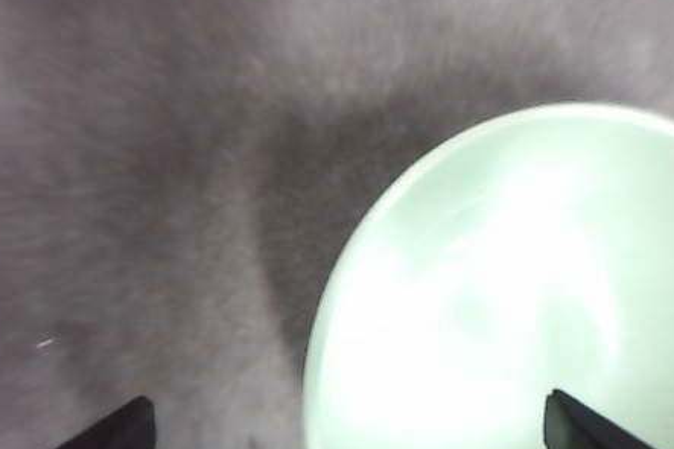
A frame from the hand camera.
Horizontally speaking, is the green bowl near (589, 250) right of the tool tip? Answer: yep
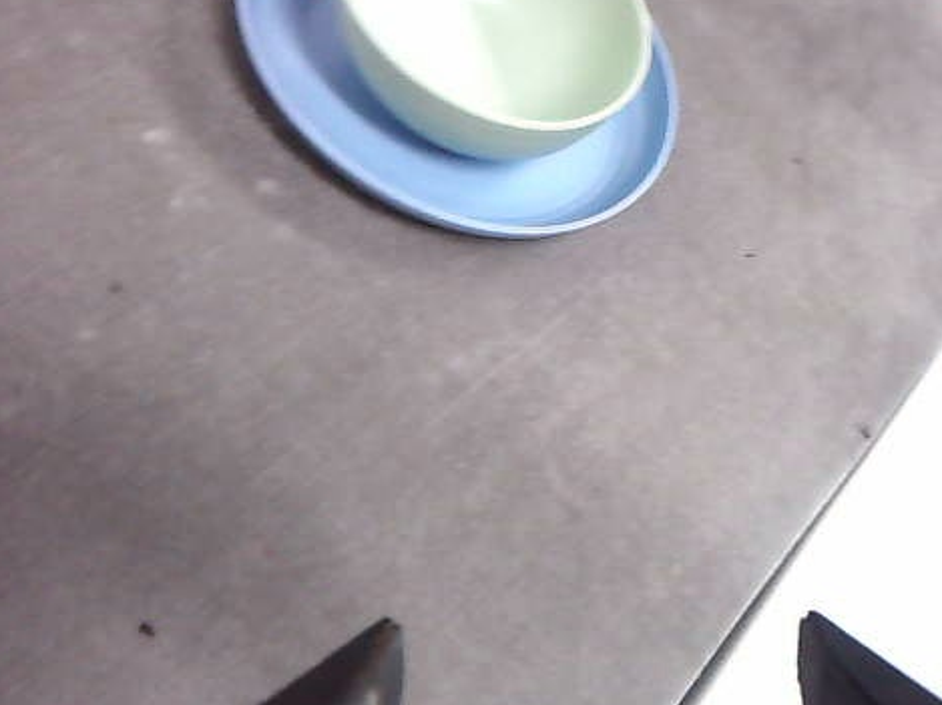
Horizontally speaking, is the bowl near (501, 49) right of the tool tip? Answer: nope
